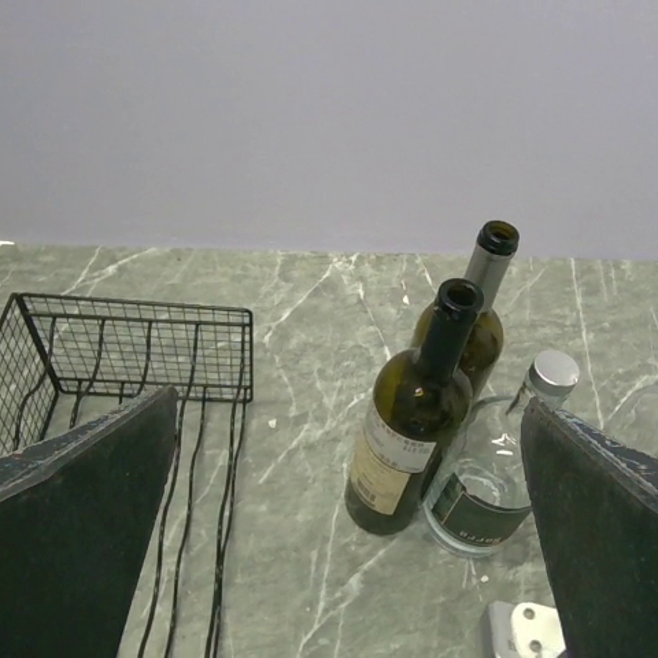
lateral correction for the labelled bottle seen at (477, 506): right
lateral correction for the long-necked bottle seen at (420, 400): right
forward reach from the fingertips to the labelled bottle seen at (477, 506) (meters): 0.116
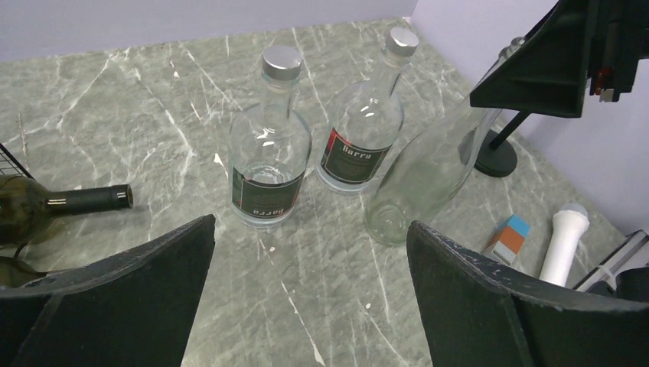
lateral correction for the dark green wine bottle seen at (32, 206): left
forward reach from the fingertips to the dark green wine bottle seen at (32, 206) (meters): 0.112
